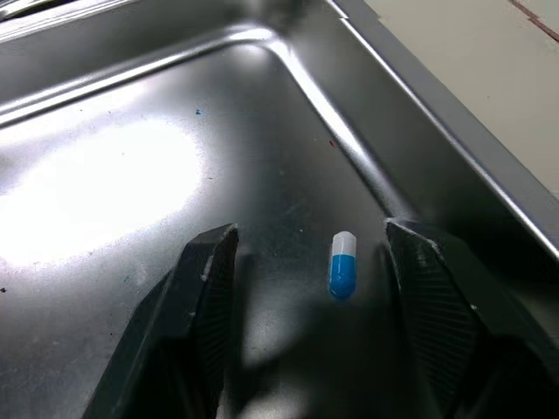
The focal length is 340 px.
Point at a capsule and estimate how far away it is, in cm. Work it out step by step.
Location: (342, 278)
Edge pixels: (342, 231), (342, 299)
Apparent size = 299 - 231 = 68 px
Physical size: about 2.1 cm
Depth = focal length * physical size / apparent size = 340 * 2.1 / 68 = 10.5 cm
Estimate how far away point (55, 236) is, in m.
0.11
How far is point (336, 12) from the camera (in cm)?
12.4
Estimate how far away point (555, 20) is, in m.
0.15
